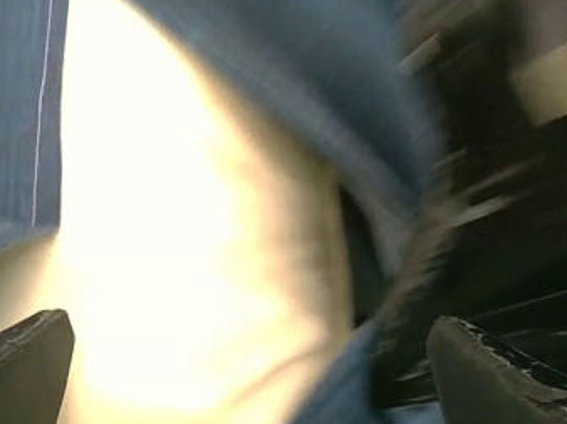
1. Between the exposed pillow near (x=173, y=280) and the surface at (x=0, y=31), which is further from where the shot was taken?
The surface at (x=0, y=31).
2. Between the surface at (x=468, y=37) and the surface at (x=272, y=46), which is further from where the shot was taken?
The surface at (x=272, y=46).
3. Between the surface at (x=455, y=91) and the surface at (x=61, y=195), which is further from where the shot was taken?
The surface at (x=61, y=195).
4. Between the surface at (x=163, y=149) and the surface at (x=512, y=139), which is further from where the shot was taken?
The surface at (x=163, y=149).
